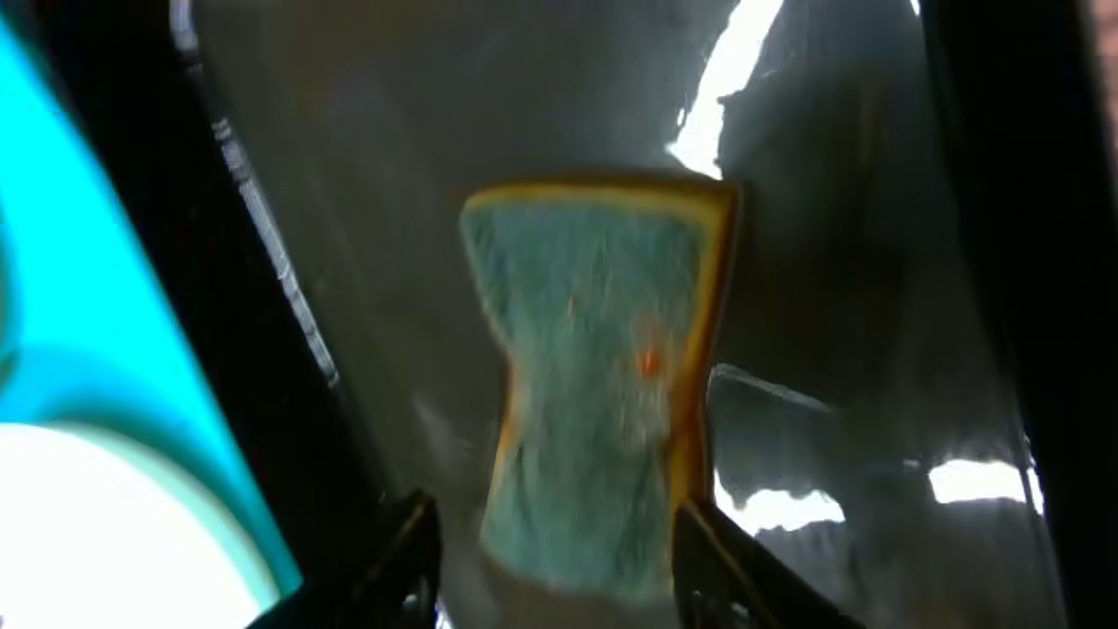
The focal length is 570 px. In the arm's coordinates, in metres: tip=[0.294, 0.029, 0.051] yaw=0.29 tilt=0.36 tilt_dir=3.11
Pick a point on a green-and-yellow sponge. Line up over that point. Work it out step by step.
Green-and-yellow sponge: at (593, 350)
Where the gripper would land: (605, 424)
Gap right in the picture ≈ -0.003 m
Gap up in the picture ≈ 0.018 m
Picture right, in the arm's axes = (cos(yaw), sin(yaw)) = (cos(0.29), sin(0.29)) = (0.958, 0.286)
Picture up, in the arm's axes = (-sin(yaw), cos(yaw)) = (-0.286, 0.958)
Move = gap right * picture right + gap up * picture up = -0.003 * (0.958, 0.286) + 0.018 * (-0.286, 0.958) = (-0.008, 0.016) m
Goal = tip + move = (0.294, 0.029) + (-0.008, 0.016) = (0.286, 0.045) m
Length of the move = sqrt((-0.008)^2 + 0.016^2) = 0.018 m
Lined up to begin with (within 0.02 m)? 0.018 < 0.02, so yes
